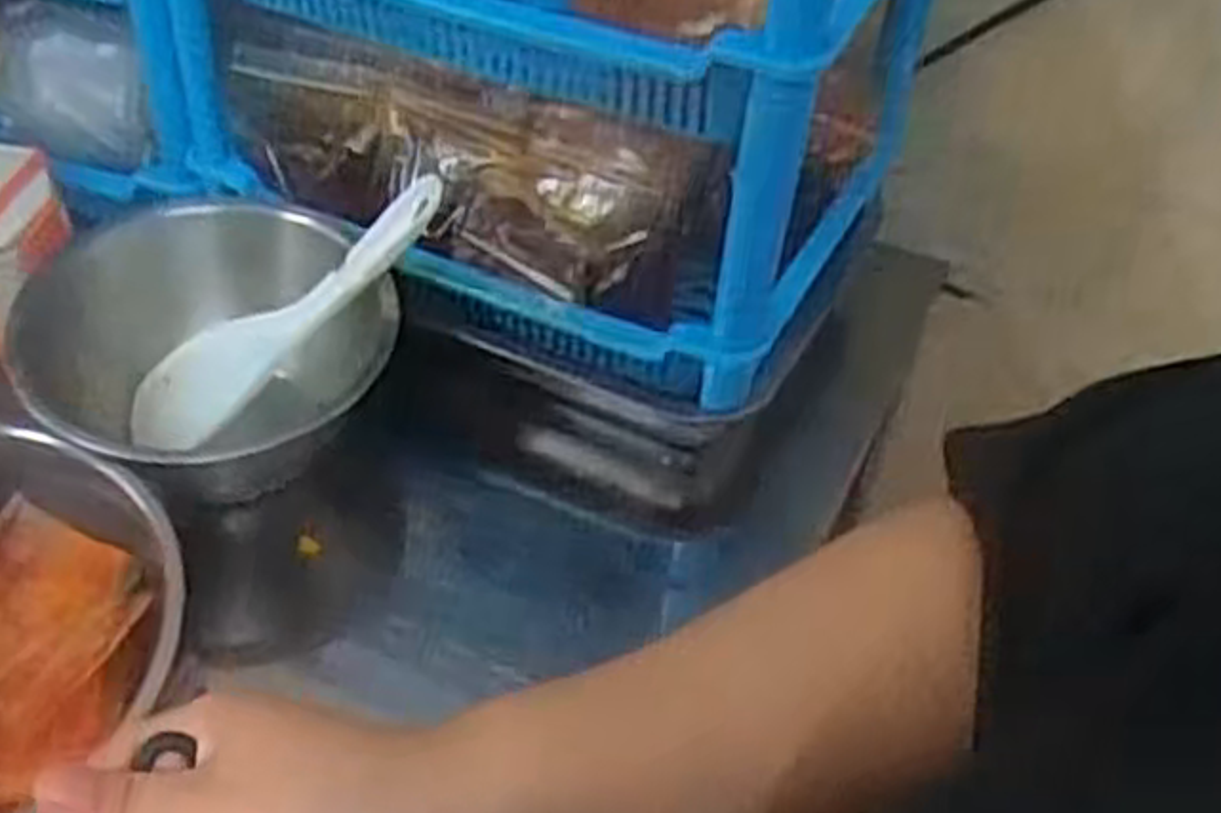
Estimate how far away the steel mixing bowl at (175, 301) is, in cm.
64.2
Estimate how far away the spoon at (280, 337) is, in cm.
63.8
